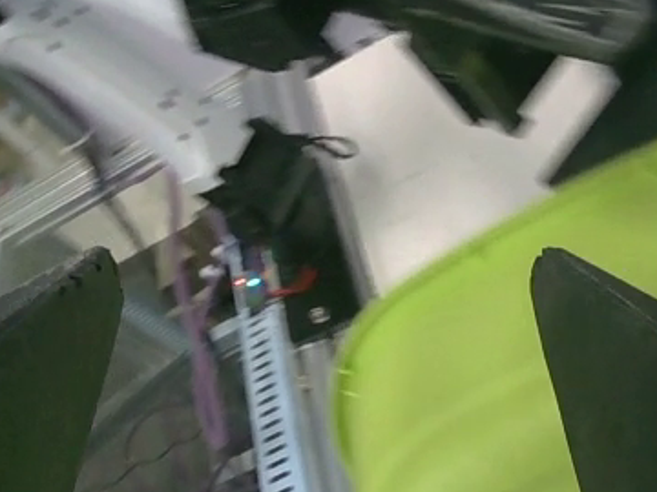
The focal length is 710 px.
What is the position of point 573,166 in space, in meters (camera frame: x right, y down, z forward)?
(0.087, -0.028, 0.250)

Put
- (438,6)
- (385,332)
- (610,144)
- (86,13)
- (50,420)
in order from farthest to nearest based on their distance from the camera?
(86,13) → (610,144) → (385,332) → (438,6) → (50,420)

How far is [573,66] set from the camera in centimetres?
62.6

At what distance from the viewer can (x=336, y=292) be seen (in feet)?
2.026

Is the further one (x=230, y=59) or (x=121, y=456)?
(x=121, y=456)

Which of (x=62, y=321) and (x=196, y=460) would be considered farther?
(x=196, y=460)

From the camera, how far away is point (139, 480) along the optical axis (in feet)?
2.059

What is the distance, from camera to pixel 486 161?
61.9cm

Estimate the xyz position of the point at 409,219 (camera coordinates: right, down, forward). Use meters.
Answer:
(0.071, -0.024, 0.627)

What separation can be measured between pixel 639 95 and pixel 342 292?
1.295ft

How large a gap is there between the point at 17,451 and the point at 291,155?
1.571ft

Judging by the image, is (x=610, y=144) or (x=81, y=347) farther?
(x=610, y=144)

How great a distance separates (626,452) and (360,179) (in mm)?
582

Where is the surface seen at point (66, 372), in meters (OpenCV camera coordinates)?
(-0.043, 0.021, 0.120)

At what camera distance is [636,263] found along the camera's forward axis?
0.560 ft

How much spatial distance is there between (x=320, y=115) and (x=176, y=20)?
41.1 centimetres

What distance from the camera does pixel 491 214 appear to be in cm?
58.9

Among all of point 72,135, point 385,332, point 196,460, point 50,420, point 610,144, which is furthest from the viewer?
point 72,135

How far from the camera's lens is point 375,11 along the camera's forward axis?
0.981 feet

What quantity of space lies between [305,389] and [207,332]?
12.4 centimetres

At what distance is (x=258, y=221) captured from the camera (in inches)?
22.73

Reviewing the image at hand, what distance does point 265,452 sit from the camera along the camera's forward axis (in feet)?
1.897

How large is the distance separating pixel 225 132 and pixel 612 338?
458 millimetres
